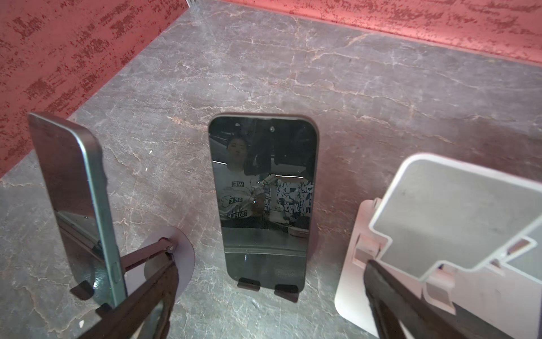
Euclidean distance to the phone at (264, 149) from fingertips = 6.5 centimeters.
